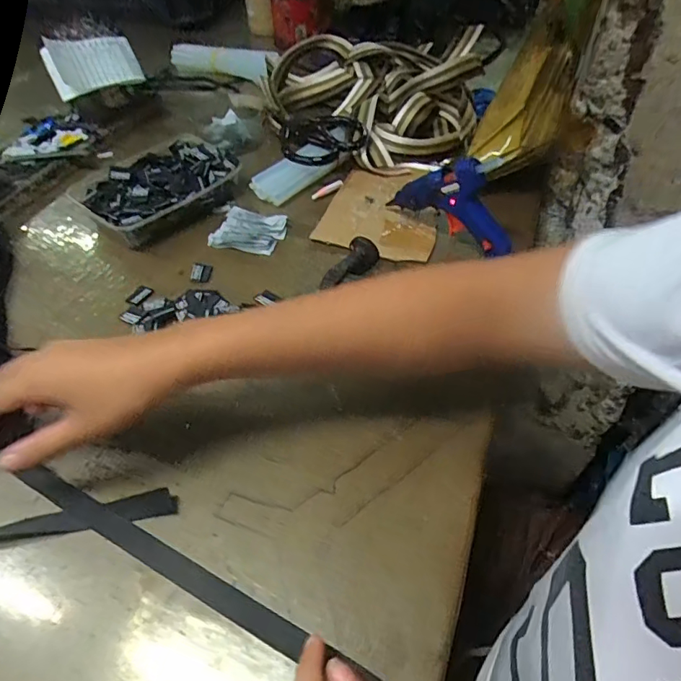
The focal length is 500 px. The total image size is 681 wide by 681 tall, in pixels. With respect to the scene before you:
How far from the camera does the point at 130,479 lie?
0.363m

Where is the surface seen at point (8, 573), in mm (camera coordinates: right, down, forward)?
(-214, 150, 320)

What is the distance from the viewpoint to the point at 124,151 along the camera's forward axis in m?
0.712

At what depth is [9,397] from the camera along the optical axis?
0.962 feet

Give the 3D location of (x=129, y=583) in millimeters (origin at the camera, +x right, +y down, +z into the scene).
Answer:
(-135, 156, 318)

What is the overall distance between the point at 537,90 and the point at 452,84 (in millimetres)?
138

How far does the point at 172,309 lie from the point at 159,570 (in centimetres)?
22.7

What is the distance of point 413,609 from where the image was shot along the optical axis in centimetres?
30.5

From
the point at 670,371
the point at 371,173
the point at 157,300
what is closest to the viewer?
the point at 670,371

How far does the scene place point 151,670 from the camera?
0.287m

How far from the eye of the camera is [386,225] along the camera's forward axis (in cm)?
54.6

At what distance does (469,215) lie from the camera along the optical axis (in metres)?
0.486

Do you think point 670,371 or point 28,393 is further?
point 28,393

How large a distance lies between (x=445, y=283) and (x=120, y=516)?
27.0 centimetres

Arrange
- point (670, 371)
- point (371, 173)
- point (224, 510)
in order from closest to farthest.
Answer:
point (670, 371) → point (224, 510) → point (371, 173)

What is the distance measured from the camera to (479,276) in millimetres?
302

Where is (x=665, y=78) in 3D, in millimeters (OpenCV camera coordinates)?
(280, -226, 428)

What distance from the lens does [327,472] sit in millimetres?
365

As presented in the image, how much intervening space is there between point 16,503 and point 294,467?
196mm

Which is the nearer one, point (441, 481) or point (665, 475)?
point (665, 475)

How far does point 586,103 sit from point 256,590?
20.15 inches

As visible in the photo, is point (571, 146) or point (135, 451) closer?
point (135, 451)

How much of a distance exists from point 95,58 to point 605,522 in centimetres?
74.3
